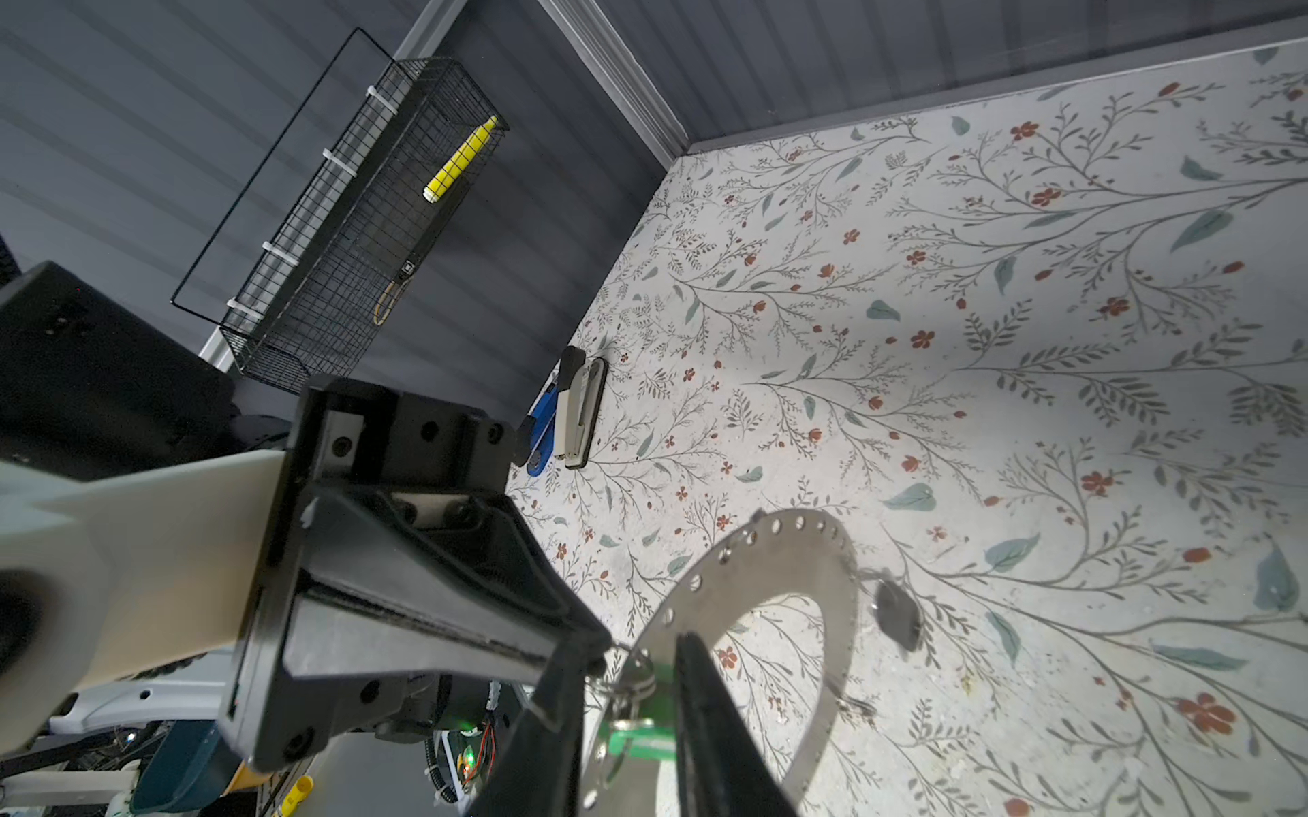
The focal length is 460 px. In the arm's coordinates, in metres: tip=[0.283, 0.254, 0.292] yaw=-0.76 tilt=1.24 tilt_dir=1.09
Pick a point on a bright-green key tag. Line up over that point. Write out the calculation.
Bright-green key tag: at (641, 739)
Spot straight below the gripper: (624, 660)
Gap right in the image ≈ -0.005 m (measured parallel to the ground, though from here the point appears right of the landing spot)
Gap up in the image ≈ -0.011 m
Image right, in the arm's axes = (cos(yaw), sin(yaw)) = (cos(-0.76), sin(-0.76)) = (0.725, -0.689)
Image up, in the arm's axes = (-sin(yaw), cos(yaw)) = (0.689, 0.725)
Move = gap right × image right + gap up × image up = -0.005 × (0.725, -0.689) + (-0.011) × (0.689, 0.725) = (-0.011, -0.005) m
New position = tip + move = (0.283, 0.254) + (-0.011, -0.005) = (0.272, 0.249) m
Length of the move = √((-0.011)² + (-0.005)²) = 0.012 m
Lined up before moving (within 0.02 m)? 0.012 < 0.02, so yes
